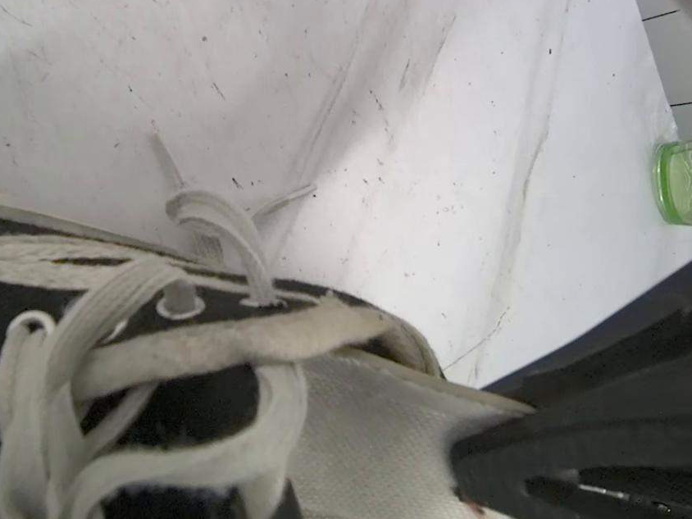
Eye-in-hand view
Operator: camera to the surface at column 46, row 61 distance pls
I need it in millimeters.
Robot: 142 mm
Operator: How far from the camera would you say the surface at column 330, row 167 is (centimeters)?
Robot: 22.5 cm
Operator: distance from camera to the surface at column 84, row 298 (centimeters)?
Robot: 9.1 cm
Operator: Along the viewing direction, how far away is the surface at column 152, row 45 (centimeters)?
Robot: 16.7 cm
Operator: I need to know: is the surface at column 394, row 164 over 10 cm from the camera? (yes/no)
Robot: yes
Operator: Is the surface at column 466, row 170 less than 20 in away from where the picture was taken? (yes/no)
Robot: yes
